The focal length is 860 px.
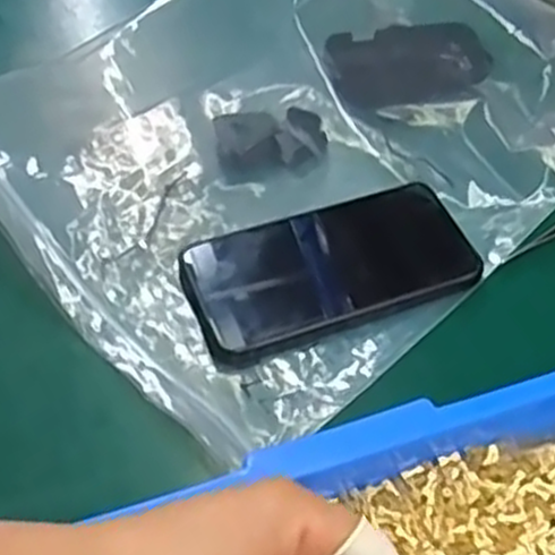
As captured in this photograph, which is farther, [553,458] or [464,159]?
[464,159]

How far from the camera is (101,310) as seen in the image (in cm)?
45.9

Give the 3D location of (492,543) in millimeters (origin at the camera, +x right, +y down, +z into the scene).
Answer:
(95, 118, 389)

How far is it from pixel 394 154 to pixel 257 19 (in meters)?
0.133

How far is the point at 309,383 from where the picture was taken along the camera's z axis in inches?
17.38

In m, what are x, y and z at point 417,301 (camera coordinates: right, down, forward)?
(0.077, 0.013, 0.473)

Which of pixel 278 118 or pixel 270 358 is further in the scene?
pixel 278 118

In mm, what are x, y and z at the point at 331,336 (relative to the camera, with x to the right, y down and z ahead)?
(29, 31, 460)

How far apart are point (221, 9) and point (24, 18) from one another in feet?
0.490

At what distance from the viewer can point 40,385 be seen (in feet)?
1.427

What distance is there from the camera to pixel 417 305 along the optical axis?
47.5cm

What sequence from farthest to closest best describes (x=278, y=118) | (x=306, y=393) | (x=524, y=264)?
1. (x=278, y=118)
2. (x=524, y=264)
3. (x=306, y=393)

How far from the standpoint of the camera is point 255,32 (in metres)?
0.569

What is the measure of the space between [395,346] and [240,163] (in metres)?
0.151

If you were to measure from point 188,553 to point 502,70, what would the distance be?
0.423m

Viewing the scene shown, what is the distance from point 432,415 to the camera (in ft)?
1.270

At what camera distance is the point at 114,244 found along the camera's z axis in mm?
479

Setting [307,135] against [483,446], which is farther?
[307,135]

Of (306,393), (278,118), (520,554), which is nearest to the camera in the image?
(520,554)

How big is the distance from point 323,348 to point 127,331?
0.339 feet

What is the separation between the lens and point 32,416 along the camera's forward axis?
426 millimetres

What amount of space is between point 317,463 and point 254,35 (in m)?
0.312

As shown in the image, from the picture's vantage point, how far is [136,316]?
0.460m
